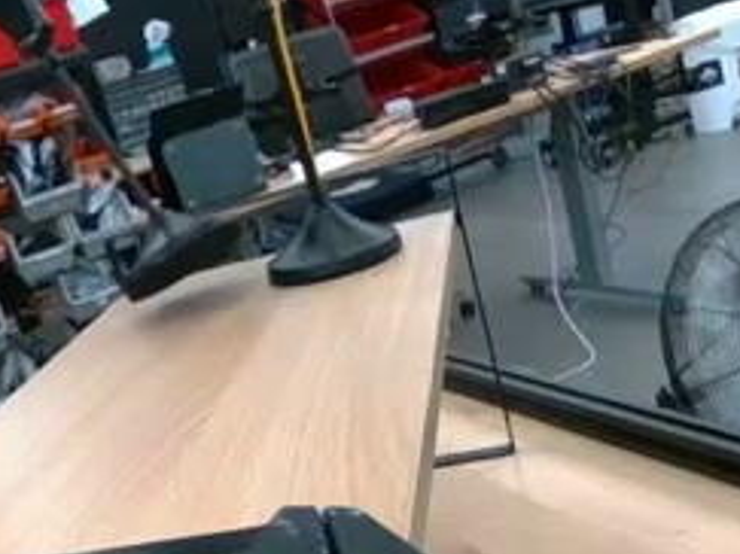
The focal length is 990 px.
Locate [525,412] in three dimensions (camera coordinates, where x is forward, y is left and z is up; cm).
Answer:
(66.2, -9.9, -9.0)

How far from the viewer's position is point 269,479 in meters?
0.280

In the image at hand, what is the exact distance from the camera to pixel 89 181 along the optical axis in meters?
2.541

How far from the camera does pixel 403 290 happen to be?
0.436m

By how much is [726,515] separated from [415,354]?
0.713ft

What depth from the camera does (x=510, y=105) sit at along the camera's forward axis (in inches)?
106.13

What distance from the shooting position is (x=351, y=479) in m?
0.266

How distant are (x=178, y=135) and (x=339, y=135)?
0.824 m

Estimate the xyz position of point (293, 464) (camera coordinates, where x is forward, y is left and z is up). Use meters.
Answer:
(0.286, 0.023, -0.055)

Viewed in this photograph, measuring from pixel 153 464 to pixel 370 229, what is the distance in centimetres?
22.2

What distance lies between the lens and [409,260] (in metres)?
0.488

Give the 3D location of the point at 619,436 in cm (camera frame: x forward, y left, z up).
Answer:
(58.9, -14.1, -9.4)

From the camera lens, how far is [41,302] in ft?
8.536

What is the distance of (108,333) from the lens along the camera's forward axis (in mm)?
516

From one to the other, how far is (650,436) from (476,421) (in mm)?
129

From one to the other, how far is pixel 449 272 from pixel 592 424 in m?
0.199

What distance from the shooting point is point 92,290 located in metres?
2.579

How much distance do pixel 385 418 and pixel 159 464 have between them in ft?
0.249
